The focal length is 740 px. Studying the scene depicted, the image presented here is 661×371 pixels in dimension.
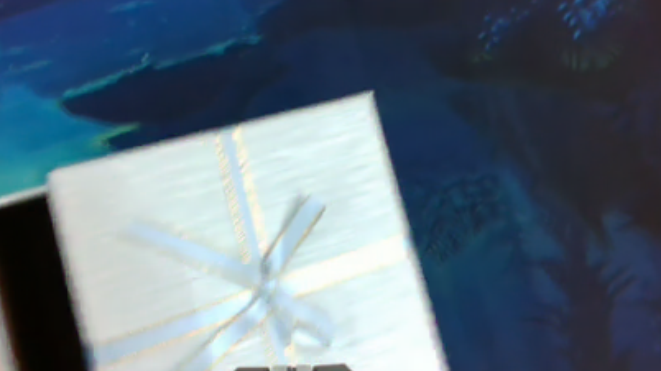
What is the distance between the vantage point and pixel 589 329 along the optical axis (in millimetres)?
419

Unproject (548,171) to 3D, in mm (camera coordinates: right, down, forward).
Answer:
(121, -8, 420)

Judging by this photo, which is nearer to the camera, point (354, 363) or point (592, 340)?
point (354, 363)

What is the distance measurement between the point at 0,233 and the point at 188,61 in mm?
136

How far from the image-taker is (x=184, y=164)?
324 millimetres

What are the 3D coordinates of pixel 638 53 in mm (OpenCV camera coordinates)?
(172, -74, 425)

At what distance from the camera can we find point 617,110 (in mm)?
423

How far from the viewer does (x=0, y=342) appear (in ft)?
1.110

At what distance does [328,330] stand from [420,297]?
0.049 meters

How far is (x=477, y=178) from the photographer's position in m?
0.418

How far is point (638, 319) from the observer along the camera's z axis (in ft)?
1.381

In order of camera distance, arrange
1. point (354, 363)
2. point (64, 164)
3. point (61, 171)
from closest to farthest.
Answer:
point (61, 171) → point (354, 363) → point (64, 164)

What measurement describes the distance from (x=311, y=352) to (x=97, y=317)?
95mm

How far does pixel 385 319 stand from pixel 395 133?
0.115 metres

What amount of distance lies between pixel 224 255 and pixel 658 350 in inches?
10.02

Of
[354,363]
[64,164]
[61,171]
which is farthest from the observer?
[64,164]

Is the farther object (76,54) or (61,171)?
(76,54)

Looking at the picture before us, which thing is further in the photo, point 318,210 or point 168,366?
point 318,210

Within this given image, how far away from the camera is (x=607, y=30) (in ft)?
1.391

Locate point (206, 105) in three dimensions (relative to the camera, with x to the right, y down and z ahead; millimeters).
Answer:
(-69, -44, 411)

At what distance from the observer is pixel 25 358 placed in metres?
0.349

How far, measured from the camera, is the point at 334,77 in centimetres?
41.5

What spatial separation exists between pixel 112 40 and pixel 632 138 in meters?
0.294
